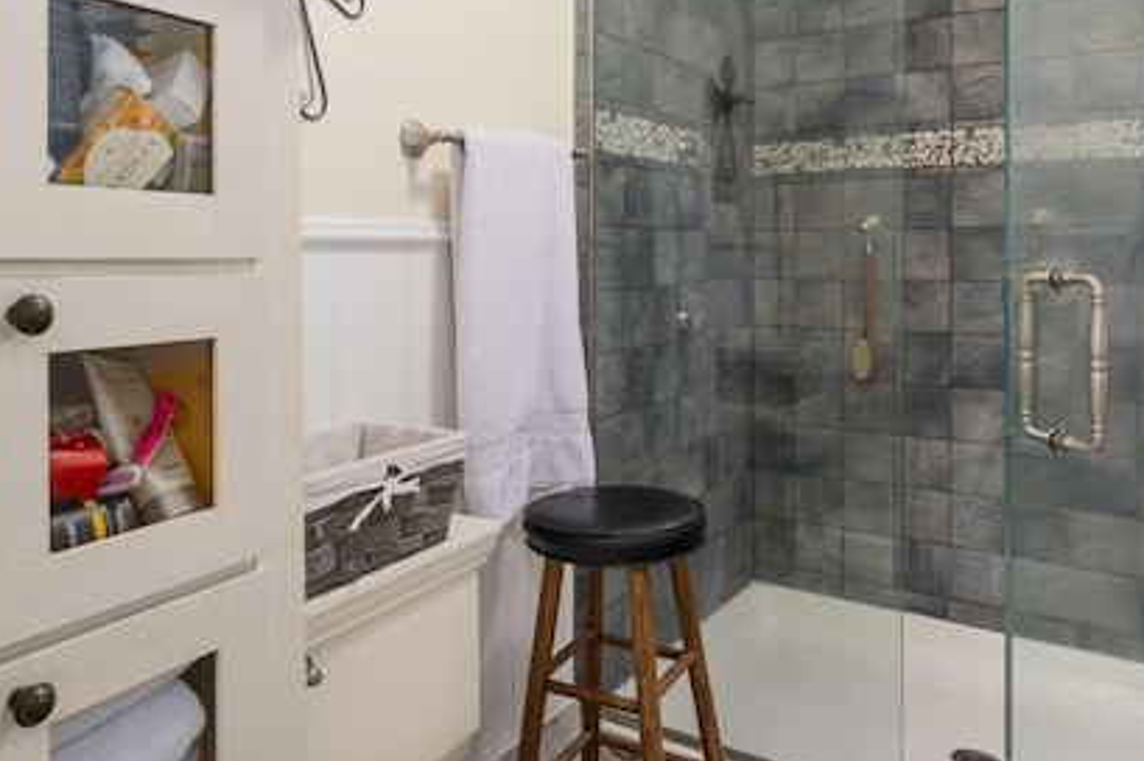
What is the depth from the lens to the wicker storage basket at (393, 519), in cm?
128.3
